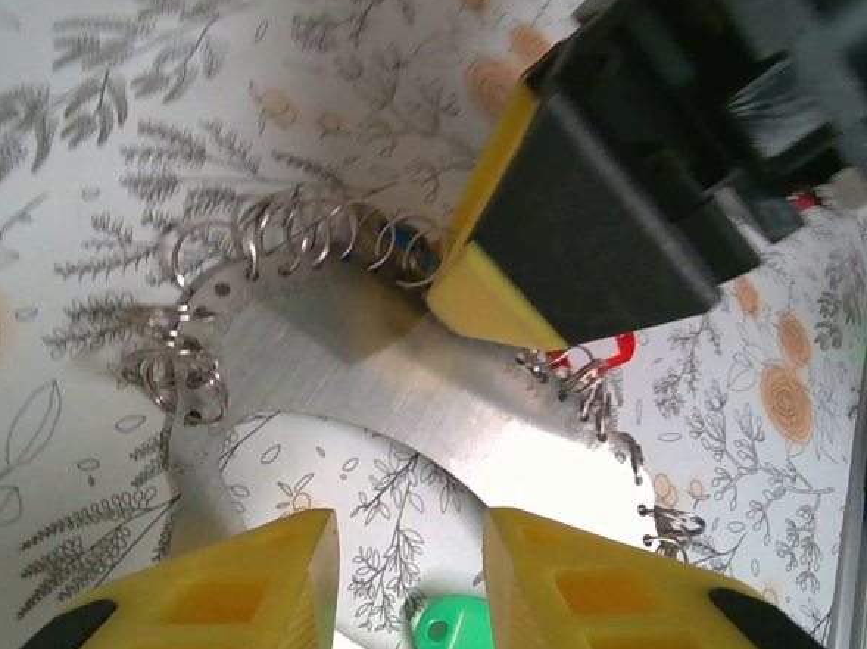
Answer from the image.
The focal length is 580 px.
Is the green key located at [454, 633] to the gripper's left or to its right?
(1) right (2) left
1
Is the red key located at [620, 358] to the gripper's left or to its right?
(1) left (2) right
2
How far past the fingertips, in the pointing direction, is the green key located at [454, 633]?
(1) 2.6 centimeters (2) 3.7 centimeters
2
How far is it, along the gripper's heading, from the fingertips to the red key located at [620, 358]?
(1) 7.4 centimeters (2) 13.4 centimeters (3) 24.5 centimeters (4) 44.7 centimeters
2
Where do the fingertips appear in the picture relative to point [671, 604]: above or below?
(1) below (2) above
2
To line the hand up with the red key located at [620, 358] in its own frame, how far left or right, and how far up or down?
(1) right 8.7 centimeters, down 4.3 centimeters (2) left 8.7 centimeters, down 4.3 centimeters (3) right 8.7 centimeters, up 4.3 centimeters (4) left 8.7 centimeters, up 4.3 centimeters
1
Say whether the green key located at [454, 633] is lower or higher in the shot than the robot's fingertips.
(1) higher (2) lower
2
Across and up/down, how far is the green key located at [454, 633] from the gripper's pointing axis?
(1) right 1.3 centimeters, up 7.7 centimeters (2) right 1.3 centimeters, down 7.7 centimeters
2
